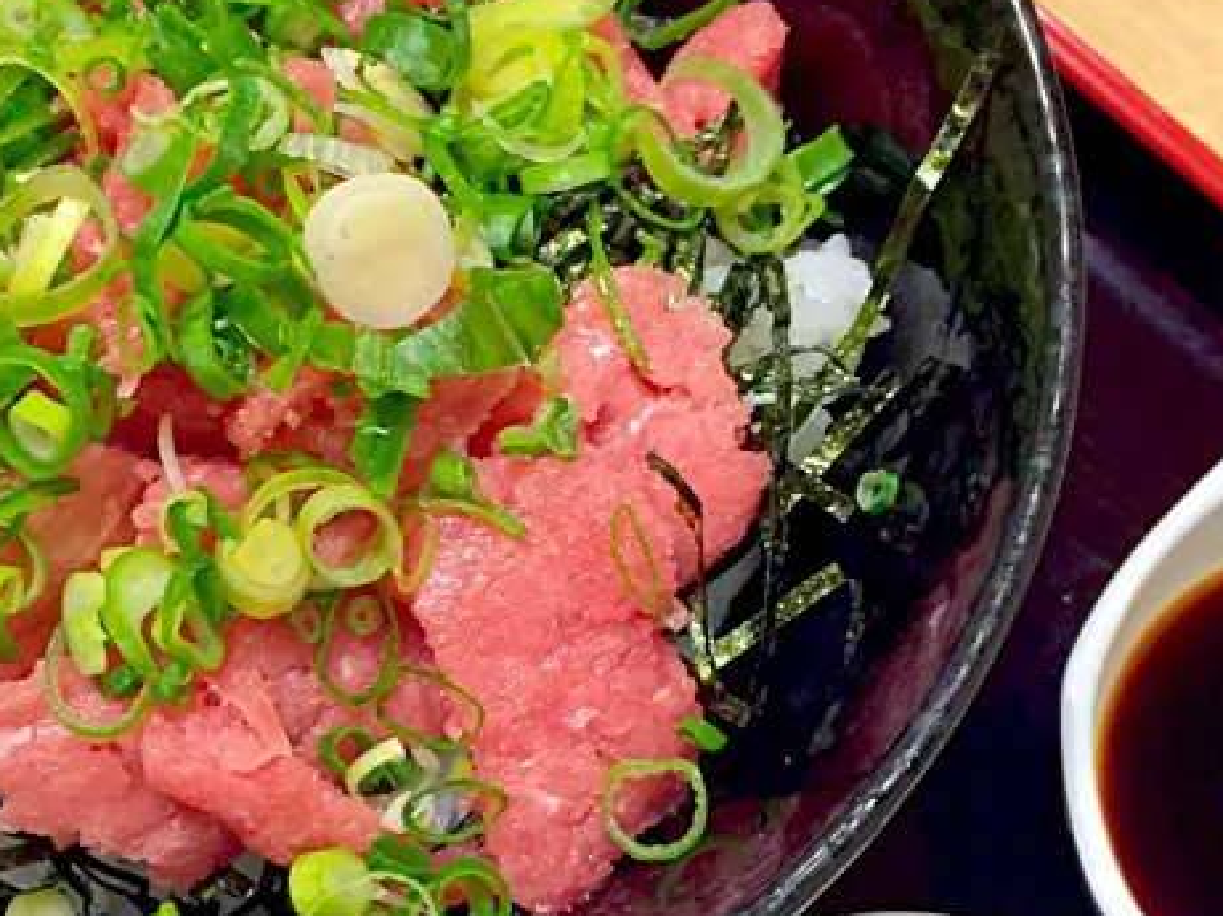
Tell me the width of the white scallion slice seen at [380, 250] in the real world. 15mm
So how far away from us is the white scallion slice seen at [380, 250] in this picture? 270mm
